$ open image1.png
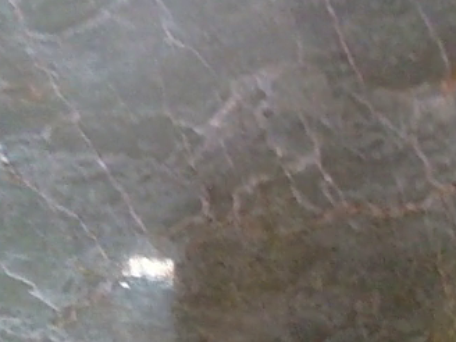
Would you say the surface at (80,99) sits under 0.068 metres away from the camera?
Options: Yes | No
No
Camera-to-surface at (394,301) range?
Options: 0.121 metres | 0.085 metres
0.085 metres
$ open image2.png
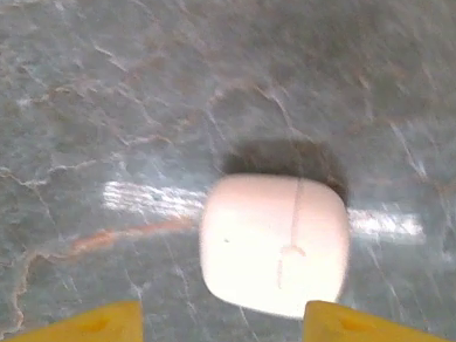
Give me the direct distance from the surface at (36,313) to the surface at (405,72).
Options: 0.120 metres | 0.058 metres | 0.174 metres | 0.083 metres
0.174 metres
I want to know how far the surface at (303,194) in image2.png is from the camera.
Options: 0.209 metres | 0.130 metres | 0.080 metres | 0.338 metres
0.130 metres
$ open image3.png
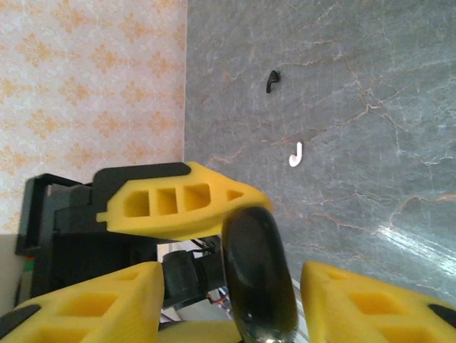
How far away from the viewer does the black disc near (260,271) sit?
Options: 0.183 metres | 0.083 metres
0.083 metres
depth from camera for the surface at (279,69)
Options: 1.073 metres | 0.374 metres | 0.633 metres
0.374 metres
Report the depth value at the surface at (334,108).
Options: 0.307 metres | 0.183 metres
0.307 metres
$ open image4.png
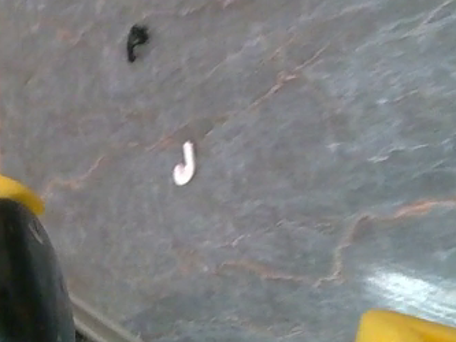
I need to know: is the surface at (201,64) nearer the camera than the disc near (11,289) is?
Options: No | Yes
No
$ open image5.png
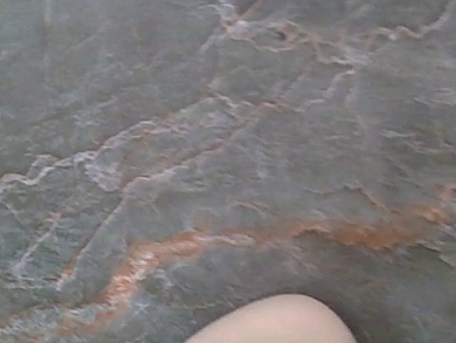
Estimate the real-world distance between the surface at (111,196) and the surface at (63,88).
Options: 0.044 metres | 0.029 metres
0.029 metres
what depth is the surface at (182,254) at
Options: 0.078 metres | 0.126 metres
0.126 metres
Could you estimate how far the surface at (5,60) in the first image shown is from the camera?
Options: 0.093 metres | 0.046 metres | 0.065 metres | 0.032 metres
0.093 metres
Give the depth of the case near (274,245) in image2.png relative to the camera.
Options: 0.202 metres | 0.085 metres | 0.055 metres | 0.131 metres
0.131 metres
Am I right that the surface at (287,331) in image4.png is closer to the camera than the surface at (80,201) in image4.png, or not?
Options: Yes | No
Yes
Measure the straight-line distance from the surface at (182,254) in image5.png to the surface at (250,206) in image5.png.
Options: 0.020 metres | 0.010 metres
0.020 metres
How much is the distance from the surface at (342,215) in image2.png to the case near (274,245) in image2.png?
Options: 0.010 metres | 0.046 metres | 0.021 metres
0.021 metres
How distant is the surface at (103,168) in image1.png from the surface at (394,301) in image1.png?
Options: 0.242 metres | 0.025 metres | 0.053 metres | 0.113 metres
0.053 metres
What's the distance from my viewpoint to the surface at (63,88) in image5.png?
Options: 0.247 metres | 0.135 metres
0.135 metres
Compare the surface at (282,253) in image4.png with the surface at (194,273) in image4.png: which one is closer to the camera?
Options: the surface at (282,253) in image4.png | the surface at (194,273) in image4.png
the surface at (282,253) in image4.png
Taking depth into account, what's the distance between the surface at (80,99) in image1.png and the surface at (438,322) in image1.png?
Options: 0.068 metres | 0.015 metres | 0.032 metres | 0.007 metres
0.068 metres
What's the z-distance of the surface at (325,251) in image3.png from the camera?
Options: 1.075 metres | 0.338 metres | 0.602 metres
0.338 metres
